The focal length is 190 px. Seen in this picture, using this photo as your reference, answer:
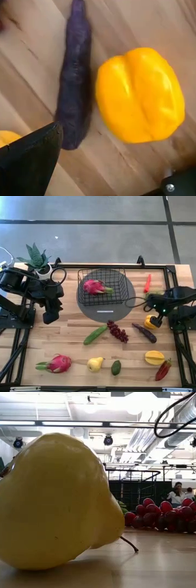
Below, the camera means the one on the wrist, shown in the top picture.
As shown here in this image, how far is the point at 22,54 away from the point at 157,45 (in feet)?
0.526

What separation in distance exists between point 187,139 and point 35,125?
197mm

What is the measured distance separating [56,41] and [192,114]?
17.8 centimetres

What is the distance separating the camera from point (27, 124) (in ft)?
0.866

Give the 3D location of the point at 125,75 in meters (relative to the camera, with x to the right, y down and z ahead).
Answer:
(0.023, -0.018, 0.147)

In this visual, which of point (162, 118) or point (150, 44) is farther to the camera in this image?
point (150, 44)

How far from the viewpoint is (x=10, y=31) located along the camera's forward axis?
0.749ft

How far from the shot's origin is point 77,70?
0.189m

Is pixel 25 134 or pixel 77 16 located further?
pixel 25 134

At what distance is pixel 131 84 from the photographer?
0.146 m

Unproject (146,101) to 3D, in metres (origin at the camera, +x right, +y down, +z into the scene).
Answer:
(0.037, 0.002, 0.141)

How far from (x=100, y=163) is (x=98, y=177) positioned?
0.076 ft

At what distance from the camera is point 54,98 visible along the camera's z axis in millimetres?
241

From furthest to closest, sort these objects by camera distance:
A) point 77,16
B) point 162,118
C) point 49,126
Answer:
point 77,16 > point 162,118 > point 49,126

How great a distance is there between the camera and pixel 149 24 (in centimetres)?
18.7

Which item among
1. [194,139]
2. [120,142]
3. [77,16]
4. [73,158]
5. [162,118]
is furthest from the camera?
[73,158]

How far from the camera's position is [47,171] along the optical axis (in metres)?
0.088

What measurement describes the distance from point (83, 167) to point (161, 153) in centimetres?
11.0

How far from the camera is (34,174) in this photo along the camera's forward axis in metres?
0.077

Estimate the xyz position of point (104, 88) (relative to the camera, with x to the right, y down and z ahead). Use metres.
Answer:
(0.006, -0.008, 0.155)

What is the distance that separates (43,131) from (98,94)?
0.259ft

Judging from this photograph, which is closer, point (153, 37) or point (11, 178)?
point (11, 178)

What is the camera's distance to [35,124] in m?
0.261
